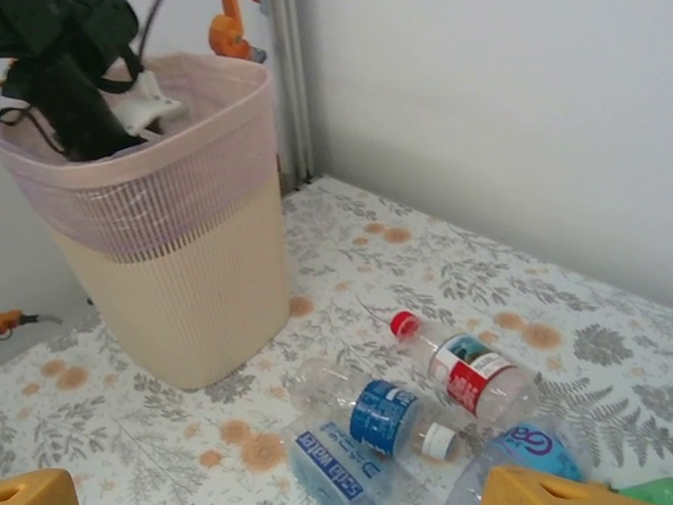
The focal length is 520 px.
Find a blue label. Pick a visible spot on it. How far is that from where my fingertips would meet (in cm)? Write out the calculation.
Where the fingertips would meet: pixel (279, 494), depth ≈ 9.4 cm
Blue label: pixel (381, 408), depth ≈ 47.8 cm
Ahead = object depth - fingertip depth = 47.8 - 9.4 = 38.4 cm
Right of the fingertips ≈ 9.7 cm
Down from the fingertips ≈ 6.1 cm
Total distance = sqrt(ahead^2 + right^2 + down^2) = sqrt(38.4^2 + 9.7^2 + 6.1^2) = 40.1 cm
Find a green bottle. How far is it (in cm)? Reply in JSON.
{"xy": [671, 493], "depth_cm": 38.8}
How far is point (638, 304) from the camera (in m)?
0.600
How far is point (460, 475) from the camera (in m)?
0.447
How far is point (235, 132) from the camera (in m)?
0.454
